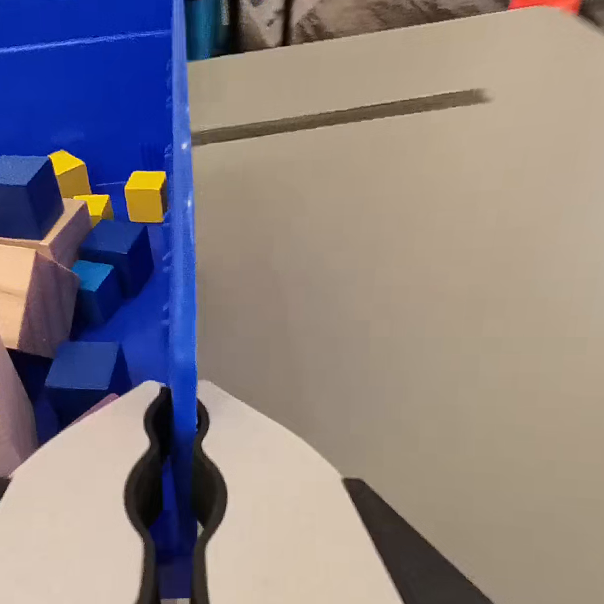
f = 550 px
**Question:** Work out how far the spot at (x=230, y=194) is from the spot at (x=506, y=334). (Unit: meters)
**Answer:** About 0.208 meters.

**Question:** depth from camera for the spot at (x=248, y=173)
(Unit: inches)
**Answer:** About 17.1 inches.

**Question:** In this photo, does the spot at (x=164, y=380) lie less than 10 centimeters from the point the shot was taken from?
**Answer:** Nope.

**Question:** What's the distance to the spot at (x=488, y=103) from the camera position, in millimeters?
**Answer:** About 511 millimeters.

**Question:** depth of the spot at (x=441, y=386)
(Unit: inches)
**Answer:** About 11.0 inches.

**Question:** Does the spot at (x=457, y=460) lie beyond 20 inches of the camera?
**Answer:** Nope.

